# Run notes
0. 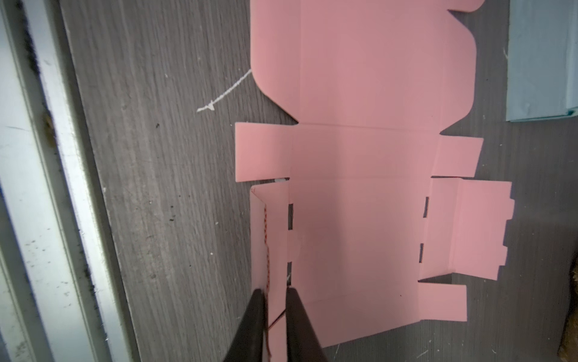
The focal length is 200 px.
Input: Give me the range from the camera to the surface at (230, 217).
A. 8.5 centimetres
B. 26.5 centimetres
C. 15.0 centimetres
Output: C
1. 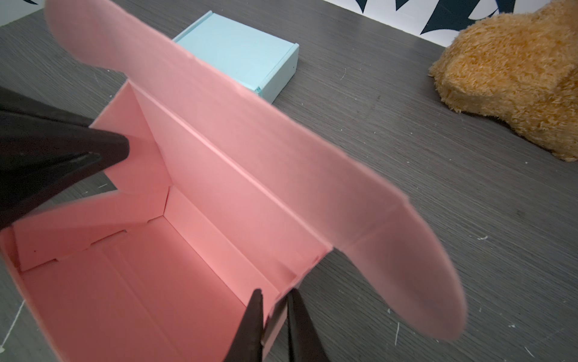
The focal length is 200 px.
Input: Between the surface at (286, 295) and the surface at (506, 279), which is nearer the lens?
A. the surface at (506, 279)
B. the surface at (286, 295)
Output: B
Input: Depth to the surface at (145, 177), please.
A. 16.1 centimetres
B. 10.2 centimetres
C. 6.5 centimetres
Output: A
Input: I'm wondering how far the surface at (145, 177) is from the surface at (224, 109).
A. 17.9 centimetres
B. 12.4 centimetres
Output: B
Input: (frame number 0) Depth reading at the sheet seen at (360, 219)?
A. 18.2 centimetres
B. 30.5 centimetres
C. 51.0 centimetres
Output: A
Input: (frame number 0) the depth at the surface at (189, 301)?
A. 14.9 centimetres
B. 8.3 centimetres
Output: A
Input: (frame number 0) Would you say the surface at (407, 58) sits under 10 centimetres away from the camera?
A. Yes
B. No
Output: B
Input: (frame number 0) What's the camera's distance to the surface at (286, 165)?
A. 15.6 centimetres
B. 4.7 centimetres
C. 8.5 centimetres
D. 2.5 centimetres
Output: A
